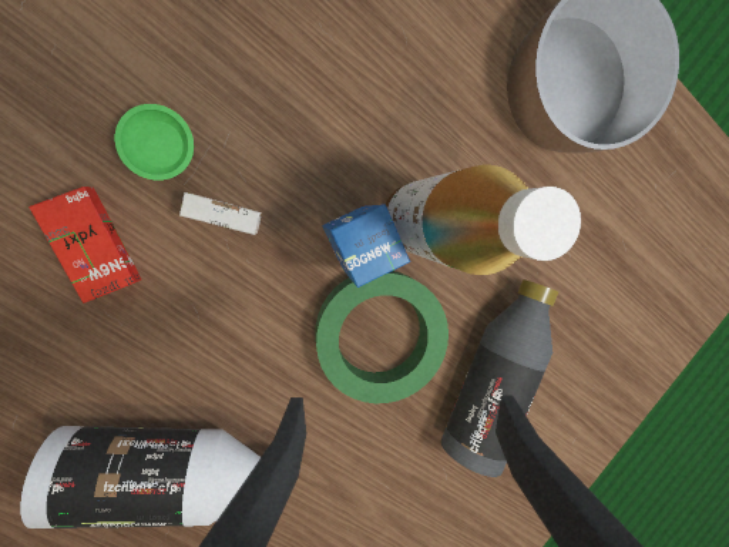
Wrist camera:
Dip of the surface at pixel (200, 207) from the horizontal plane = 1°
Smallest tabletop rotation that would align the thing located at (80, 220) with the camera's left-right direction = 69°
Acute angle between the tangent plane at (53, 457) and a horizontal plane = 53°
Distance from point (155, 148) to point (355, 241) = 18 centimeters
